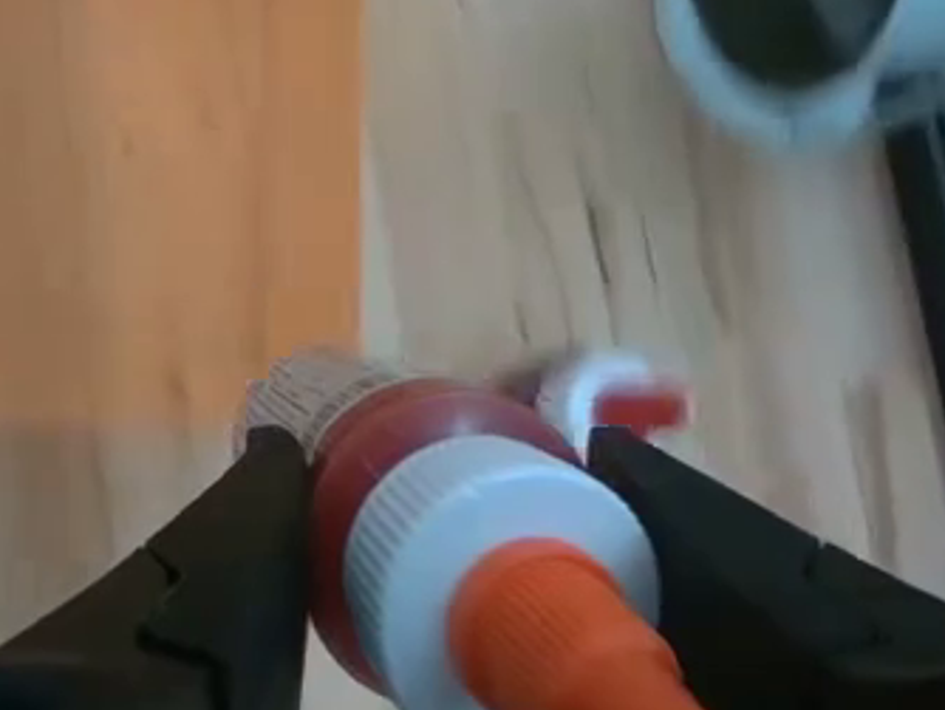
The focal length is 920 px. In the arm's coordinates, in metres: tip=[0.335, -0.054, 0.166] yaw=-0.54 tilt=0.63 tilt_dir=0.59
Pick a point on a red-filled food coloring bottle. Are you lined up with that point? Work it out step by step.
Red-filled food coloring bottle: at (462, 541)
Going straight down, the gripper lands at: (451, 461)
Error right in the image ≈ -0.010 m
Error up in the image ≈ -0.008 m
Image right, in the arm's axes = (cos(yaw), sin(yaw)) = (cos(-0.54), sin(-0.54)) = (0.858, -0.514)
Image up, in the arm's axes = (-sin(yaw), cos(yaw)) = (0.514, 0.858)
Move = error right * image right + error up * image up = -0.010 * (0.858, -0.514) + (-0.008) * (0.514, 0.858) = (-0.013, -0.002) m
New position = tip + move = (0.335, -0.054) + (-0.013, -0.002) = (0.322, -0.056) m
Length of the move = sqrt((-0.013)^2 + (-0.002)^2) = 0.013 m
Lined up (within 0.02 m)? 0.013 < 0.02, so yes
